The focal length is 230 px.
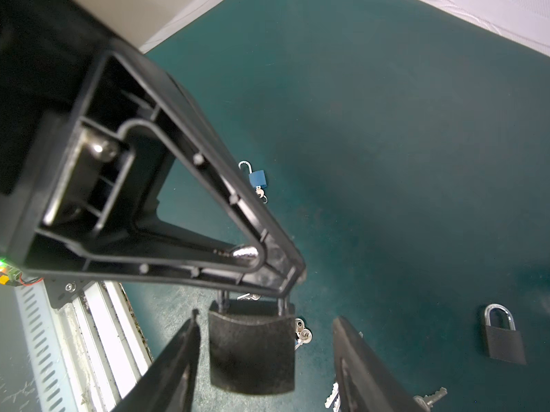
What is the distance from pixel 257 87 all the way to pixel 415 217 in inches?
13.05

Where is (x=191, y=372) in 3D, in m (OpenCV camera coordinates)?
(-0.029, 0.054, 0.080)

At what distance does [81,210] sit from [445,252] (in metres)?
0.35

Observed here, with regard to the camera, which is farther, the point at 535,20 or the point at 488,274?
the point at 535,20

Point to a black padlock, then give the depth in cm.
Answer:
[251,351], 8.0 cm

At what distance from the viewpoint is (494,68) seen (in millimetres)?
387

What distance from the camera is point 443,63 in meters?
0.40

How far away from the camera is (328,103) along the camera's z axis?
0.40 metres

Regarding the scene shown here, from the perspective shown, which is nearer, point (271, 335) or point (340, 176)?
point (271, 335)

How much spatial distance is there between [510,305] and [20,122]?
40.4 centimetres

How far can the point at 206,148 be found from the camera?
0.06 m

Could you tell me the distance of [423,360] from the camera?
0.852 feet

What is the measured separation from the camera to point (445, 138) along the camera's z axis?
351 millimetres

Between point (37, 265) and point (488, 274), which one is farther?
point (488, 274)

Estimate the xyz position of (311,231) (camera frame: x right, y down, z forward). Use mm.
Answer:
(50, 32, 322)

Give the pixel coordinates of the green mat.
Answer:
[424,179]

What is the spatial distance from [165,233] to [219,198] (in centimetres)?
3.6

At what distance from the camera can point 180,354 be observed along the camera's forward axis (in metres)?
0.07

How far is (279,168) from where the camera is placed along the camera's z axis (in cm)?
36.2
